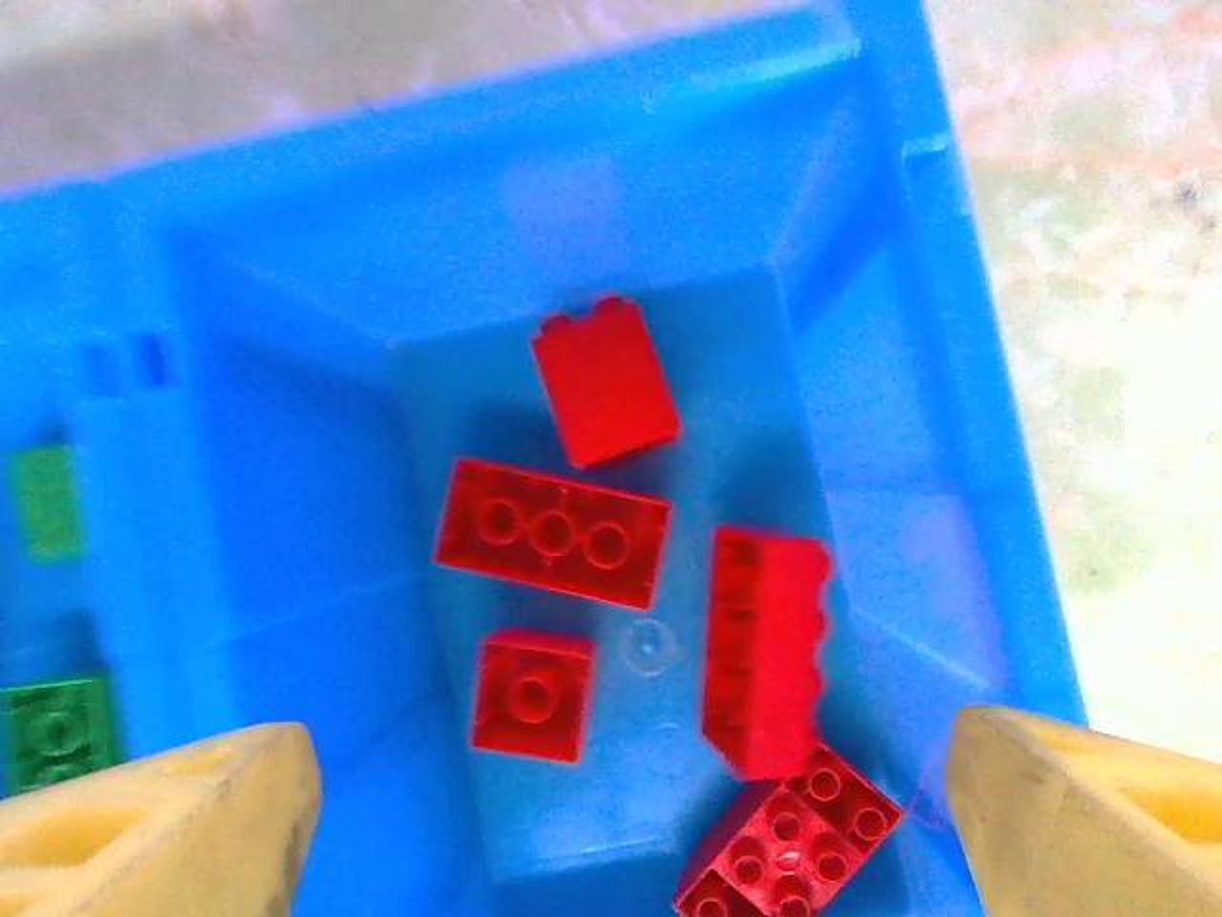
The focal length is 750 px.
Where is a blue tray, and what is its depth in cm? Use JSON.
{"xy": [270, 333], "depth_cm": 16.8}
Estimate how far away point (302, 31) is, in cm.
25.4
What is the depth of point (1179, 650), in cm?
22.4
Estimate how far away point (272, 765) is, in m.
0.08
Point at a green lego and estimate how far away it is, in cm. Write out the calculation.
Position in the image: (44, 482)
Opposite edges: (39, 450), (55, 558)
Size in pixels = √((55 − 39)² + (558 − 450)²) = 109 px
Physical size ≈ 3.4 cm
Distance from the camera = focal length × physical size ÷ size in pixels = 750 × 3.4 ÷ 109 = 23.4 cm
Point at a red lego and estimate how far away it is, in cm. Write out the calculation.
Position in the image: (600, 367)
Opposite edges: (583, 317), (628, 452)
Size in pixels = √((628 − 583)² + (452 − 317)²) = 142 px
Physical size ≈ 3.9 cm
Distance from the camera = focal length × physical size ÷ size in pixels = 750 × 3.9 ÷ 142 = 20.6 cm
